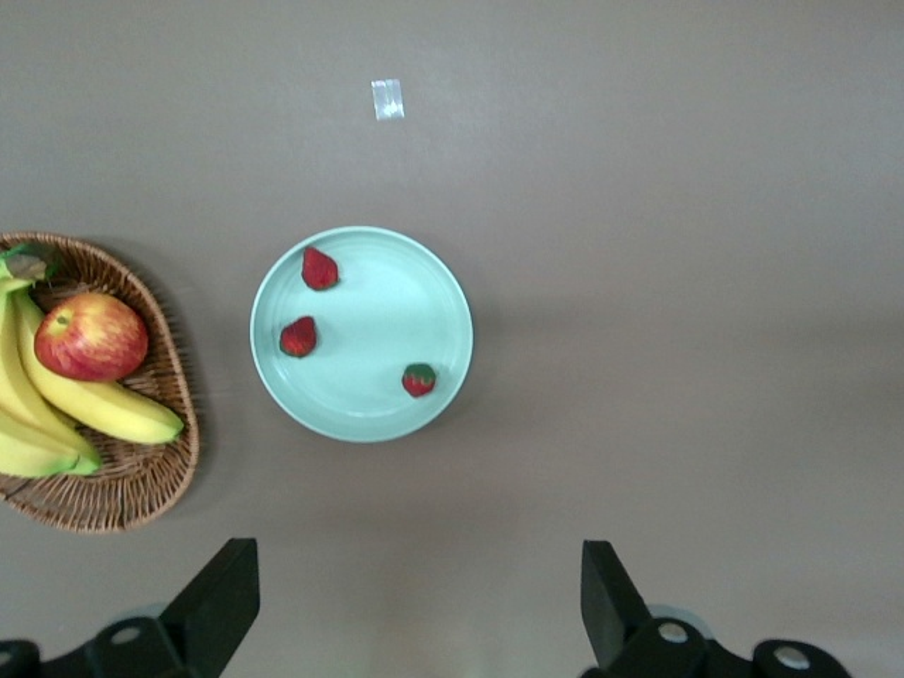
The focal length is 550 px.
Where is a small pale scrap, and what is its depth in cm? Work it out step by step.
Position in the image: (387, 99)
Endpoints: (384, 80), (390, 119)
Span in the image = sqrt((390 - 384)^2 + (119 - 80)^2) = 39 px
Physical span ≈ 3.2 cm
Depth = focal length * physical span / span in the image = 550 * 3.2 / 39 = 45.1 cm
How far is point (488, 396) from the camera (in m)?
0.54
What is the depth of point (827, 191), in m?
0.50
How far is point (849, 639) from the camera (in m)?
0.63
